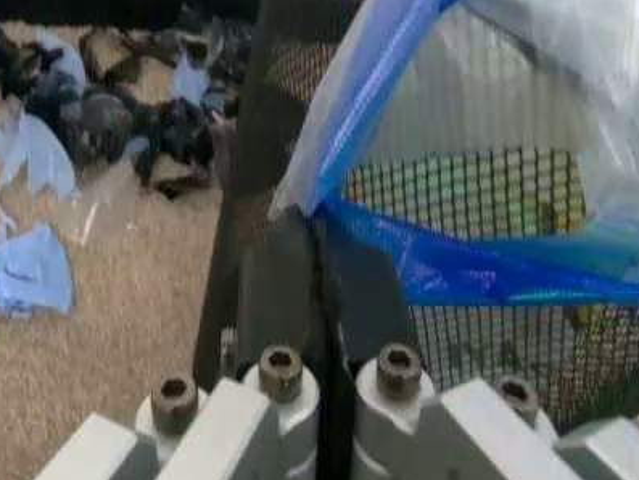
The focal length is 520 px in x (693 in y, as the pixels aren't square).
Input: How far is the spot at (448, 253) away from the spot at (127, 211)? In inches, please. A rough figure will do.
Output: 12
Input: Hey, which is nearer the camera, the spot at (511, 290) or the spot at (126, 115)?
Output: spot at (511, 290)
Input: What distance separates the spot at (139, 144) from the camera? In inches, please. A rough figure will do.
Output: 16
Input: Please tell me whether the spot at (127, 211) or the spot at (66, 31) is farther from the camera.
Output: spot at (66, 31)
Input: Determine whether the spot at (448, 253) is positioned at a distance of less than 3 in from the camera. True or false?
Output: False
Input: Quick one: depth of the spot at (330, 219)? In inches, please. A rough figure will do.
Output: 5
